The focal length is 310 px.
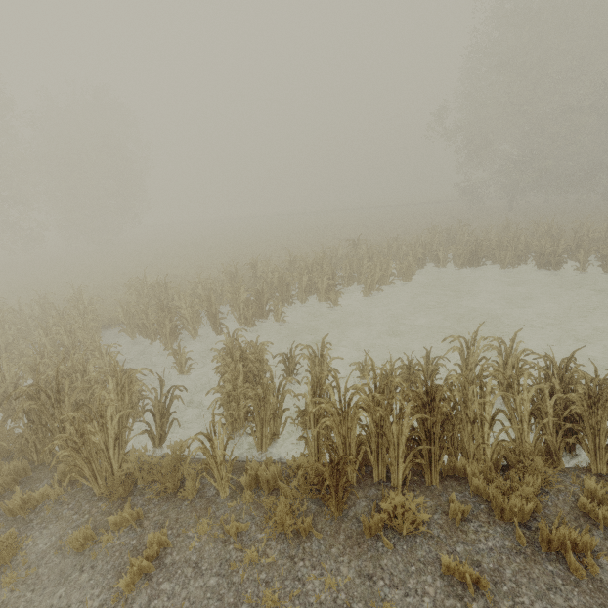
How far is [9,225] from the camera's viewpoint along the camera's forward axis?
83.8 feet

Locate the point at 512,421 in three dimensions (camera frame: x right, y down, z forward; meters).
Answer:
(3.55, 2.00, 5.36)

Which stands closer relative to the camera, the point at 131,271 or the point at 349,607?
the point at 349,607

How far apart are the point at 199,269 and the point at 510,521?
18.5m

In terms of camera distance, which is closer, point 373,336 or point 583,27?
point 373,336

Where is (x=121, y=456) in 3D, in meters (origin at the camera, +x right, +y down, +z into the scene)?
(-3.14, 2.63, 5.38)

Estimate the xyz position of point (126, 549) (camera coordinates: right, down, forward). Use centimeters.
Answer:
(-249, 345, 440)

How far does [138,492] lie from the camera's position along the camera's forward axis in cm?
526

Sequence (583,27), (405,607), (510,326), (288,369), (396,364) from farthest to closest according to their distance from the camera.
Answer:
1. (583,27)
2. (510,326)
3. (396,364)
4. (288,369)
5. (405,607)

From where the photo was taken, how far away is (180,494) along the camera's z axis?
16.2 ft

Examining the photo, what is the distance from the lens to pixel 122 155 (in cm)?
3139

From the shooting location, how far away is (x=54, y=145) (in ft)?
100.0

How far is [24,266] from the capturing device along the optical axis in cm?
2701

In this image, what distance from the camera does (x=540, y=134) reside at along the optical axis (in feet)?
80.9

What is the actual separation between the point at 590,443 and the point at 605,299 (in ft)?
35.8

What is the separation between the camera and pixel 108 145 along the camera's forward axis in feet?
101

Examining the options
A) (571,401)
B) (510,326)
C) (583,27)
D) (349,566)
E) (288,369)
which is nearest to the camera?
(349,566)

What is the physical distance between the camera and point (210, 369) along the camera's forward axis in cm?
971

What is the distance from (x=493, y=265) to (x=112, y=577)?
64.2 feet

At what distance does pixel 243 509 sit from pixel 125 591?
1.64 metres

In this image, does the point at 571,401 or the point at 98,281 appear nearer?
the point at 571,401
